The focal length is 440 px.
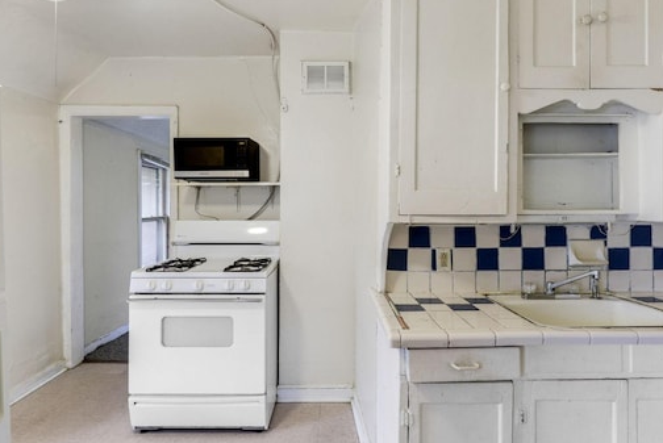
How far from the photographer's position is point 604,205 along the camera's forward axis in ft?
6.21

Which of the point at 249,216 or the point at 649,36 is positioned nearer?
the point at 649,36

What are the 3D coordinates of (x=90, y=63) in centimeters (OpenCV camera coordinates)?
(-164, -107, 299)

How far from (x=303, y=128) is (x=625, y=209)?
1.74 m

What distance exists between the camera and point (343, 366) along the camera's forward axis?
9.06ft

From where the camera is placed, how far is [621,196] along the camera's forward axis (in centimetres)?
182

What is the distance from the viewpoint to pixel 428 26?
65.2 inches

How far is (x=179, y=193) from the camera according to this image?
3.11 meters

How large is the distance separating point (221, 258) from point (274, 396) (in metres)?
0.95

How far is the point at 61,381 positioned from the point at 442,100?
308 centimetres

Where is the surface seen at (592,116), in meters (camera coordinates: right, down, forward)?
(1.09, -0.44, 1.80)

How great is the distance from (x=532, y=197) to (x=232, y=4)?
5.89 feet

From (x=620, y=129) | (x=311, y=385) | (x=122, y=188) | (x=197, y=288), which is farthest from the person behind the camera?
(x=122, y=188)

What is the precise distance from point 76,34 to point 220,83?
89 cm

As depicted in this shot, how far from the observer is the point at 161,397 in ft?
7.77

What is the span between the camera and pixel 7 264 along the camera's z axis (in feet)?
8.91

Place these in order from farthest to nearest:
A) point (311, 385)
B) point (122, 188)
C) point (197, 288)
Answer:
1. point (122, 188)
2. point (311, 385)
3. point (197, 288)

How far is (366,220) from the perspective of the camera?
2.23 meters

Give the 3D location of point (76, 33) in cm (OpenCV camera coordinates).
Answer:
(-154, -114, 266)

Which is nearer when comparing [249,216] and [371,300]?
[371,300]

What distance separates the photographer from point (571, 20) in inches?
65.1

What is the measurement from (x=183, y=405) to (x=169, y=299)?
1.87ft

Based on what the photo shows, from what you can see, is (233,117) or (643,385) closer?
(643,385)
